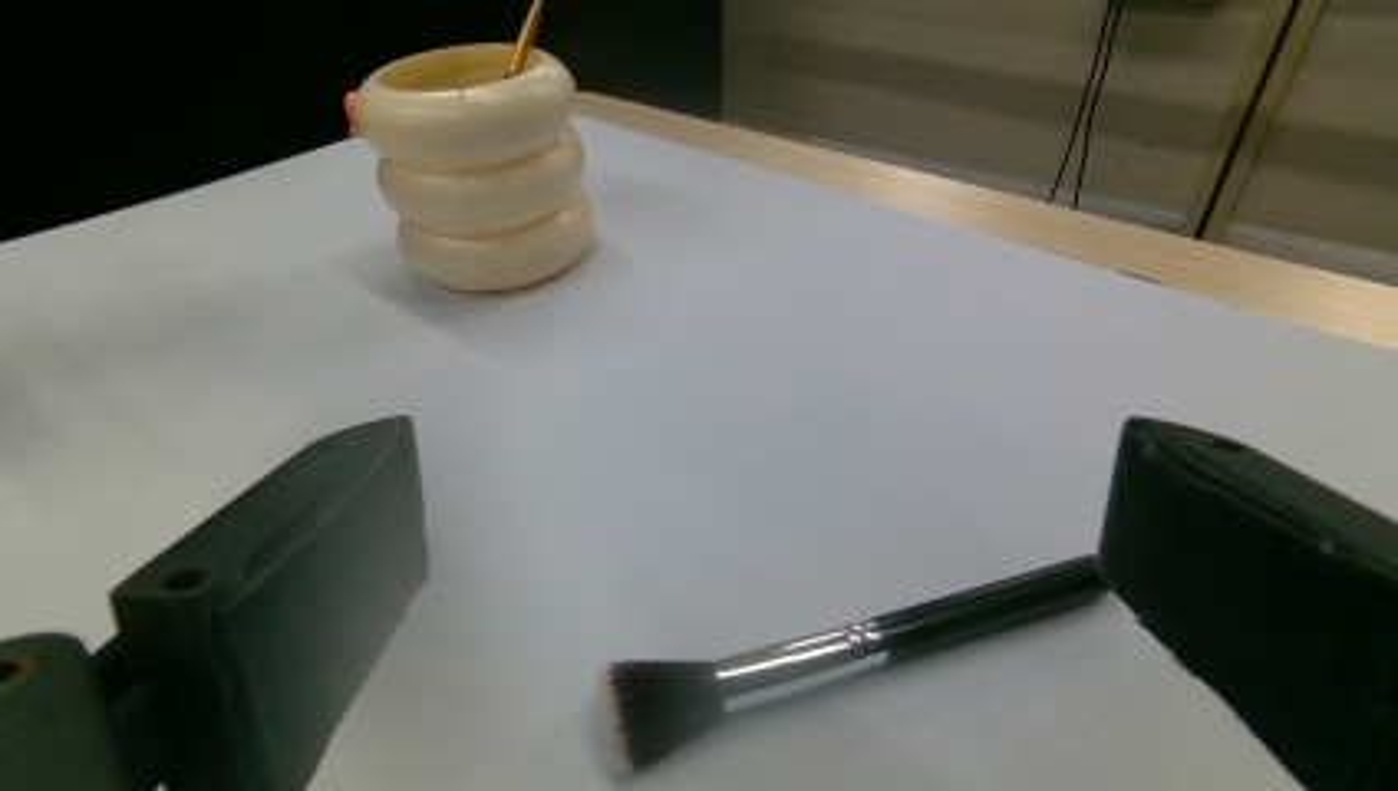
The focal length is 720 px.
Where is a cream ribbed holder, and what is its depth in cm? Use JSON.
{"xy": [469, 133], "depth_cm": 30.7}
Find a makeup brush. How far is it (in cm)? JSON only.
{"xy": [667, 700], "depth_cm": 17.4}
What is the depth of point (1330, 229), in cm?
115.9
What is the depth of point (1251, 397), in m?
0.268
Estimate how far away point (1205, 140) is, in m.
1.190
